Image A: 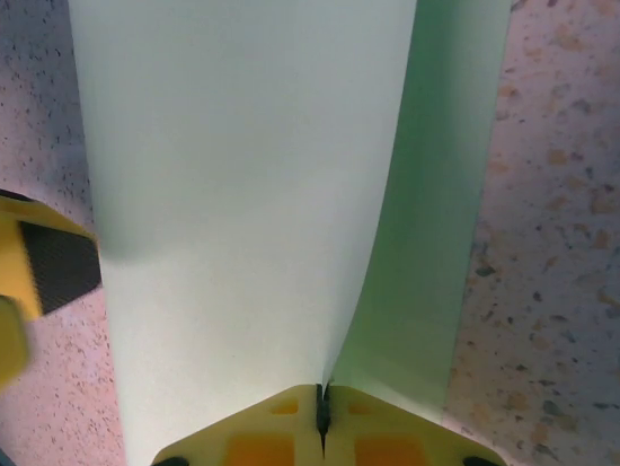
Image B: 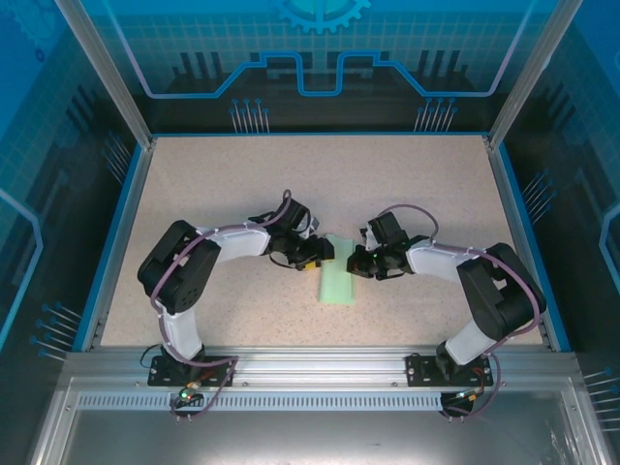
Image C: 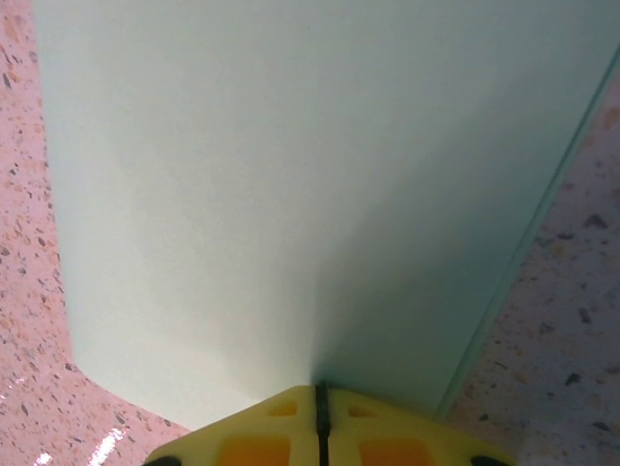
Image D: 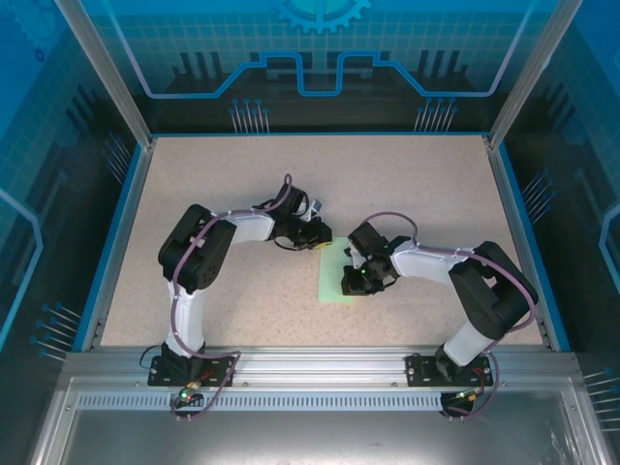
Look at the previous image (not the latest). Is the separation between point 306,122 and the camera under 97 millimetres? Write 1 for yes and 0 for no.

1

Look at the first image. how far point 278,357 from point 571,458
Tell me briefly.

About 71 millimetres apart.

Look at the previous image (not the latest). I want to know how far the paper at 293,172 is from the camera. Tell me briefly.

The camera is 75 millimetres from the paper at 293,172.

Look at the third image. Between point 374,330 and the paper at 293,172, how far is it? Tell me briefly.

The distance is about 31 millimetres.

